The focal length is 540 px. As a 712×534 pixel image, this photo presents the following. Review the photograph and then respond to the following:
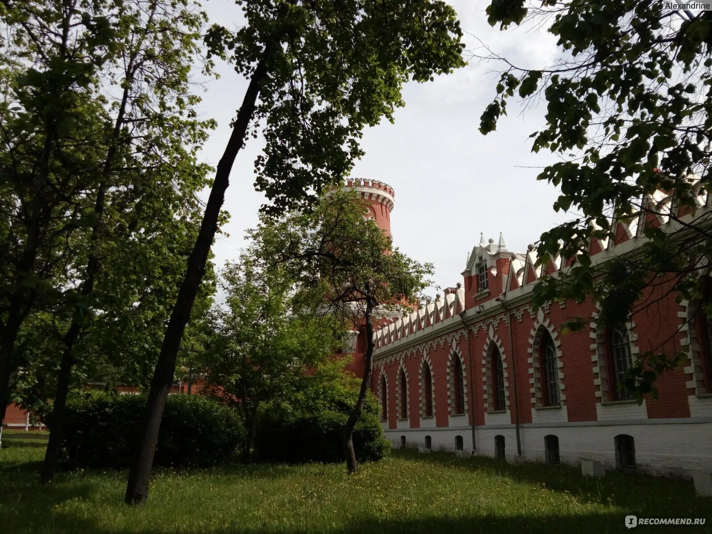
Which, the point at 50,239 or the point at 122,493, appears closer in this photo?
the point at 50,239

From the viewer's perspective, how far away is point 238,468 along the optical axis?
19.4m

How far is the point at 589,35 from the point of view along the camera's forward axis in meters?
6.16

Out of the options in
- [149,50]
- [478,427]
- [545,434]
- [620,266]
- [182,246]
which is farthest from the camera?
[478,427]

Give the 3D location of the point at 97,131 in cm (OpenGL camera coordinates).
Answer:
(-595, 311, -1234)

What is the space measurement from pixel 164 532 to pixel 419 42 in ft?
35.3

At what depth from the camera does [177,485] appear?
14000mm

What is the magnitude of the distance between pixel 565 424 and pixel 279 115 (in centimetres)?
1495

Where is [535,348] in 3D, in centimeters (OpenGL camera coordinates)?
(727, -331, -2172)

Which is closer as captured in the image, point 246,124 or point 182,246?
point 246,124

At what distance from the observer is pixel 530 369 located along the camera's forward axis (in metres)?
21.8

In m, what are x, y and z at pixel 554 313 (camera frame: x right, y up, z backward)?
(7.55, -1.75, -20.42)

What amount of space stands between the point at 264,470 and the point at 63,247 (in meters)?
10.7

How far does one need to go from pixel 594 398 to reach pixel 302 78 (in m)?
14.1

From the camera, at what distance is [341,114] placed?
44.1 feet

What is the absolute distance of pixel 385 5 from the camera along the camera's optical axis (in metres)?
11.5

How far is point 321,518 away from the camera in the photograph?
32.5ft

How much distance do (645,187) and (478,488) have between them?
9370 mm

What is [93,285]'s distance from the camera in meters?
13.7

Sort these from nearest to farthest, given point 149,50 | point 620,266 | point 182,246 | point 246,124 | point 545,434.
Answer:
point 620,266, point 246,124, point 149,50, point 182,246, point 545,434

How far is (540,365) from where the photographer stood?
21625 mm

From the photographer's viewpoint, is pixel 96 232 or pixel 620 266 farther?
pixel 96 232

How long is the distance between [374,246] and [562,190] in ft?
38.6
